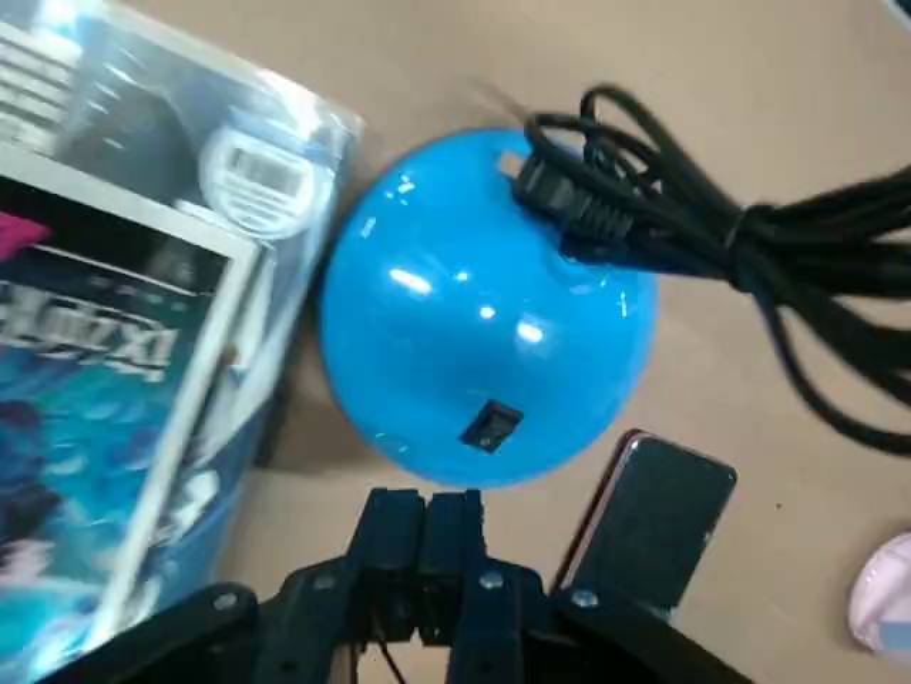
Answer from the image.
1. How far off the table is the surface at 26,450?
0.6 inches
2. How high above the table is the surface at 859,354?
5.3 inches
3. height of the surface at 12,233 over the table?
0.9 inches
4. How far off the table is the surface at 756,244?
4.3 inches
